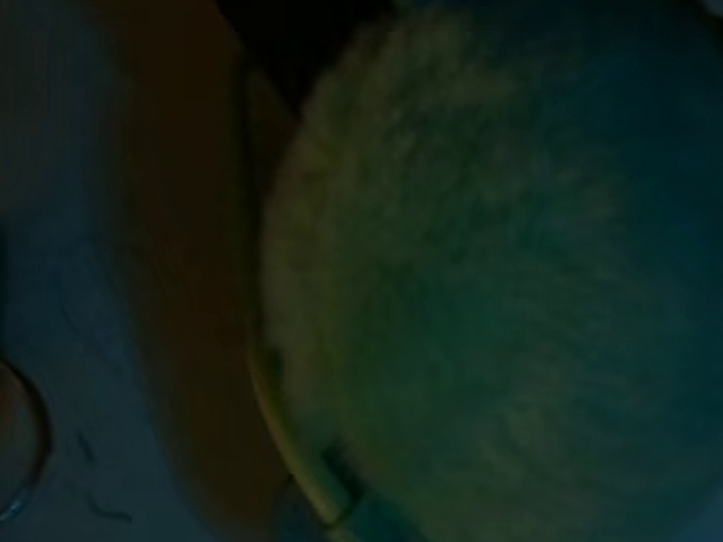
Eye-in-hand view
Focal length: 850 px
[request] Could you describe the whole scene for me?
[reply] The scene is very dark, with a fuzzy, rounded green-teal object filling much of the right side and a thin yellowish-green strip along its left edge. To the left is a brownish band and a bluish surface with a few small dark curved marks. Part of something round with a dark rim shows at the lower left edge.
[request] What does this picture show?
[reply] It is a dim, blurry close-up of a large, rounded, fuzzy green-teal object above a bluish surface.
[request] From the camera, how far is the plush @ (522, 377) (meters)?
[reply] 0.064 meters.
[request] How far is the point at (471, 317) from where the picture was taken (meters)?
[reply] 0.065 meters.
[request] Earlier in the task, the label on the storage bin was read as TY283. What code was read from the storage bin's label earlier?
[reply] The code on the storage bin's label was TY283.
